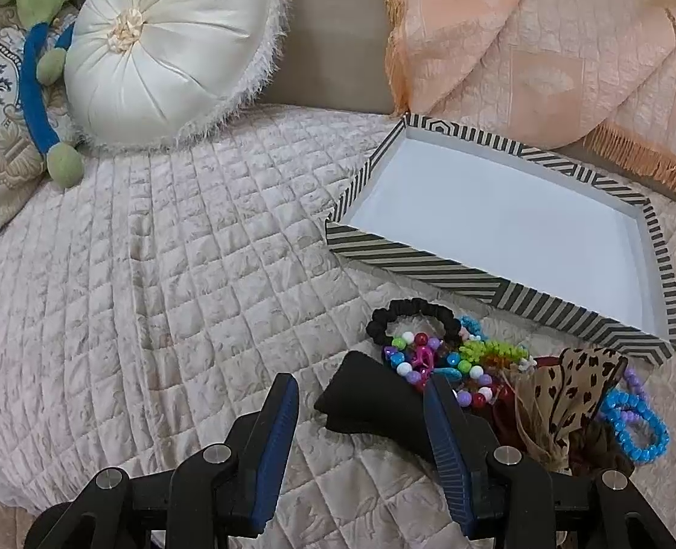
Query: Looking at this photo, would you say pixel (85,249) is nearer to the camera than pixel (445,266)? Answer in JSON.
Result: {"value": false}
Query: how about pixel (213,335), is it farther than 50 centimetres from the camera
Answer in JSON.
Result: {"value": false}
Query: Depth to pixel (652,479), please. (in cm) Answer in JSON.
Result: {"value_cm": 17}
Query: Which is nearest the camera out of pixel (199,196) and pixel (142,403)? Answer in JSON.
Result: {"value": "pixel (142,403)"}
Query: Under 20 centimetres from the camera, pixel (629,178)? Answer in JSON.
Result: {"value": false}
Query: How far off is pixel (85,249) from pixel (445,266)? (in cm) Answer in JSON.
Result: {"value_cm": 37}
